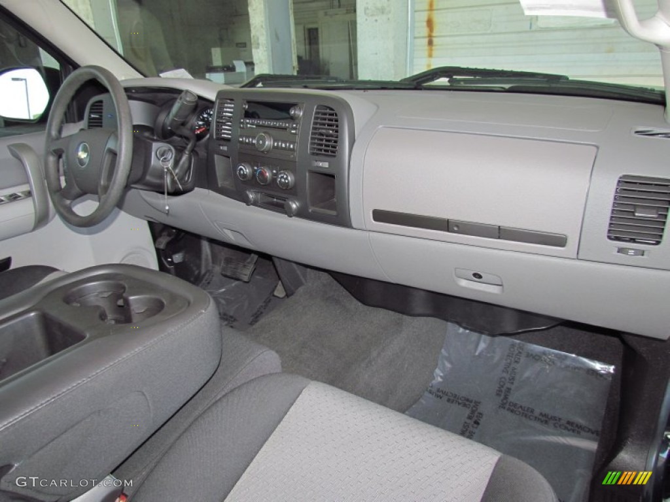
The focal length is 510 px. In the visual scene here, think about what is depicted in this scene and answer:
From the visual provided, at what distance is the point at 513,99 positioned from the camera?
1.75 meters

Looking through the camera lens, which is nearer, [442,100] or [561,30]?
[442,100]

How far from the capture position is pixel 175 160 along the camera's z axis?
2.04 m

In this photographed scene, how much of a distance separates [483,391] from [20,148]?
7.22 feet

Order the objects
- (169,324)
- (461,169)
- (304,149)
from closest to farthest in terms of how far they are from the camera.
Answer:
(169,324)
(461,169)
(304,149)

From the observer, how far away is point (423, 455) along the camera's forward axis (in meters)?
0.99

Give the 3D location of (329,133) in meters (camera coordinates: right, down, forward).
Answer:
(-0.02, -0.38, 1.65)

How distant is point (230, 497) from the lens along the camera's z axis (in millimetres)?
959

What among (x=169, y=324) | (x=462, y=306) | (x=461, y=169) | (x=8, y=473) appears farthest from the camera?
(x=462, y=306)

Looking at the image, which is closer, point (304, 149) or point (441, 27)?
point (304, 149)

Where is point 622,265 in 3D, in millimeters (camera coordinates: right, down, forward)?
(743, 36, 1320)

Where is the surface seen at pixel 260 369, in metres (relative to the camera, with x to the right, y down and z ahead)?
(-0.20, 0.32, 1.36)

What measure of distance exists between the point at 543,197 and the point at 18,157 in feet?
6.80

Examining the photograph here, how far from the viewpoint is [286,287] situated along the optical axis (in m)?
2.62

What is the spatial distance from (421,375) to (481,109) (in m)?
1.13

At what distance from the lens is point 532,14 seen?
3.87 ft

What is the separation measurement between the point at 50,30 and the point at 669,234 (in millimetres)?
2380

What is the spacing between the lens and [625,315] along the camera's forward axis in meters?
1.42

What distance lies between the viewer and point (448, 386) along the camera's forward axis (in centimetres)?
217

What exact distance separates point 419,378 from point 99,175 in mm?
1476

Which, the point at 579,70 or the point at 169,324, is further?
the point at 579,70

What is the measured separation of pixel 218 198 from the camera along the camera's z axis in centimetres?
211

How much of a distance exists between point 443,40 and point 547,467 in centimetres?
505
